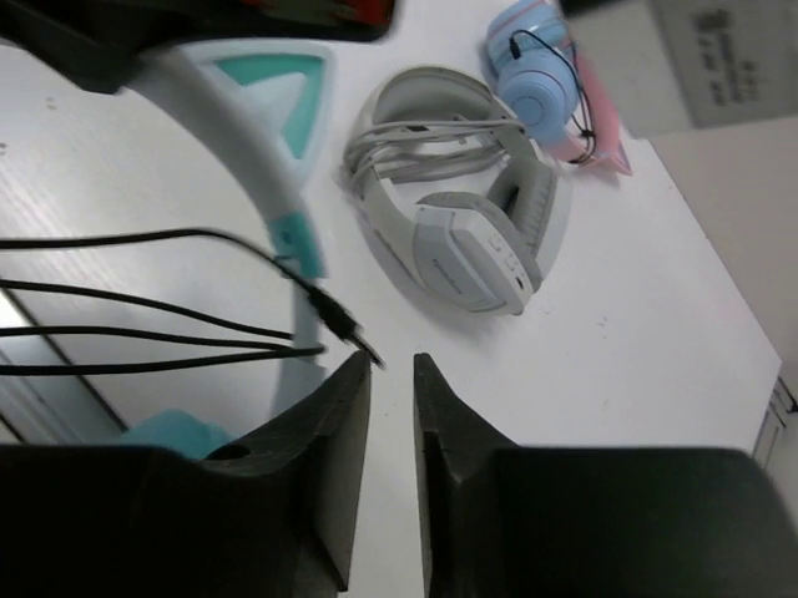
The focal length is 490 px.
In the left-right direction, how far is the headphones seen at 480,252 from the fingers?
Right 5 centimetres
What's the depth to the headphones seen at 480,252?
~35 centimetres
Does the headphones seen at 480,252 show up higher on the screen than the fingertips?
Yes
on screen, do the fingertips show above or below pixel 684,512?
Above
